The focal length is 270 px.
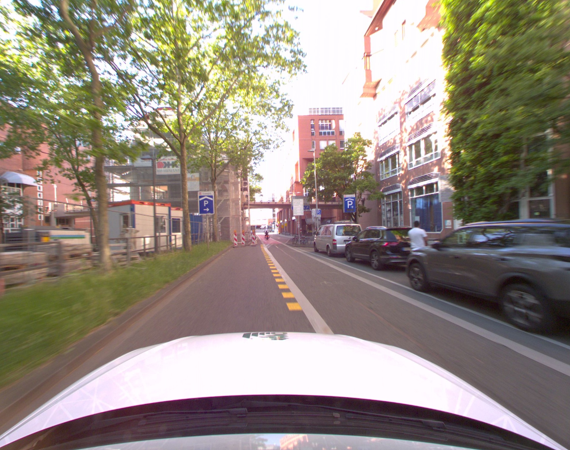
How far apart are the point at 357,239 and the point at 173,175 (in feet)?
89.0

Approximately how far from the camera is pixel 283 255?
1685 centimetres

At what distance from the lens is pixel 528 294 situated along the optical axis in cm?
429

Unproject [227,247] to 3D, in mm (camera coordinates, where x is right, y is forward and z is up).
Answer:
(-4931, 22535, -1908)

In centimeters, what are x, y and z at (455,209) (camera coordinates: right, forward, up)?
(901, 1553, 78)

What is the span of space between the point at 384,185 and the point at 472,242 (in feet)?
78.4

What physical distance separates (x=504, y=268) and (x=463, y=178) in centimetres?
1275

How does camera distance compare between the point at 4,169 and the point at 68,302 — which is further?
the point at 4,169

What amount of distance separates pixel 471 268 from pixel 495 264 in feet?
1.86

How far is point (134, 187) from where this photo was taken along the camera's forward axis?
103 ft

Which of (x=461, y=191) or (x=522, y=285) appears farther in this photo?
(x=461, y=191)

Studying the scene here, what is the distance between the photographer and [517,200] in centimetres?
1296

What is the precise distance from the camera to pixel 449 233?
20.5 feet

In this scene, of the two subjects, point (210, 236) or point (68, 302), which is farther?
point (210, 236)

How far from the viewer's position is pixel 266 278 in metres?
8.68

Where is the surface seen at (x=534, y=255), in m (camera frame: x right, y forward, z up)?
(3.54, 4.26, -0.44)

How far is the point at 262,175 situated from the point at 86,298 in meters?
56.3

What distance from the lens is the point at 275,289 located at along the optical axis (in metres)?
7.06

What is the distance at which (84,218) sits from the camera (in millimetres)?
44480

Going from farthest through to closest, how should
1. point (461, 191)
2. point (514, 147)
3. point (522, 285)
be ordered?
point (461, 191) → point (514, 147) → point (522, 285)

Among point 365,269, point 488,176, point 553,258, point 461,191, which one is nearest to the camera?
point 553,258

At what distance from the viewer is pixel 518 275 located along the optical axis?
4419mm

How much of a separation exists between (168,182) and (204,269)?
23.5 m
